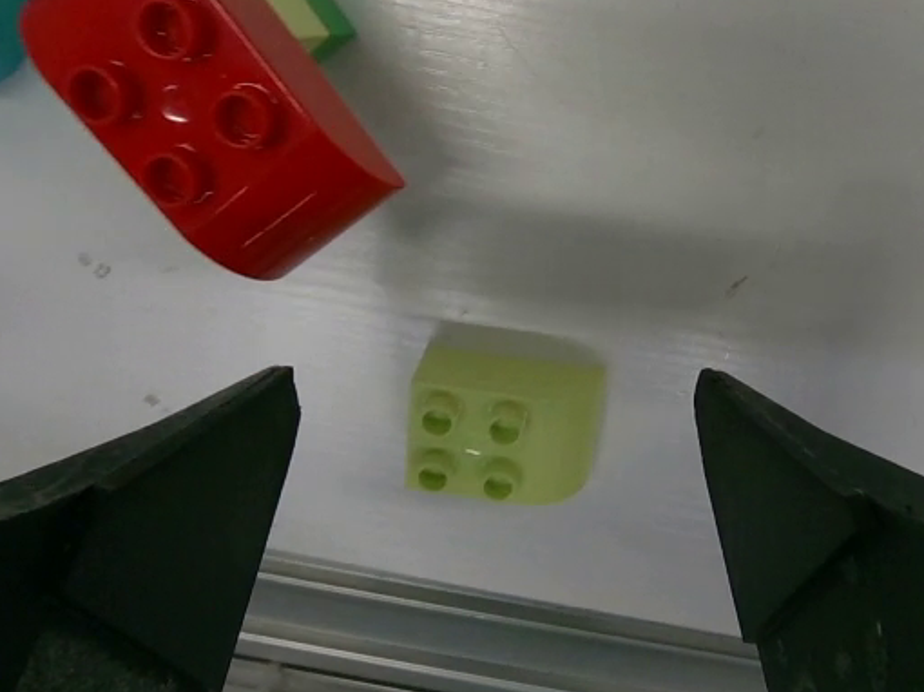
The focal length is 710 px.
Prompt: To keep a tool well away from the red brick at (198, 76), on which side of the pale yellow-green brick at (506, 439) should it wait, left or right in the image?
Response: right

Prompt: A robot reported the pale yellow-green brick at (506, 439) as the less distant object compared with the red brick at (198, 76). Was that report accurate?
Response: no

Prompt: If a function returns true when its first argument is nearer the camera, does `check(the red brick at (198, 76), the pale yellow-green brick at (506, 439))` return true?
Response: yes

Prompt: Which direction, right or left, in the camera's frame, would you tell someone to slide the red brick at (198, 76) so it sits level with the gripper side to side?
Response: right

